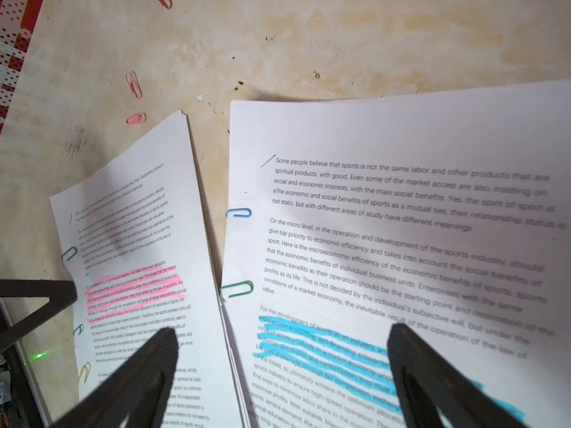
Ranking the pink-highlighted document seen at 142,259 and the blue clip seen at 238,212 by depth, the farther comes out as the pink-highlighted document.
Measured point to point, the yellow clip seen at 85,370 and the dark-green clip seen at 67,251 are 123 mm apart.
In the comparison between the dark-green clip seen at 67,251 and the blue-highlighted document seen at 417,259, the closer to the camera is the blue-highlighted document.
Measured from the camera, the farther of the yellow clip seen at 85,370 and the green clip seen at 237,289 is the yellow clip.
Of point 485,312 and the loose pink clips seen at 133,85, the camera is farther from the loose pink clips seen at 133,85.
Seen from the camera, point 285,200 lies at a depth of 165 mm.
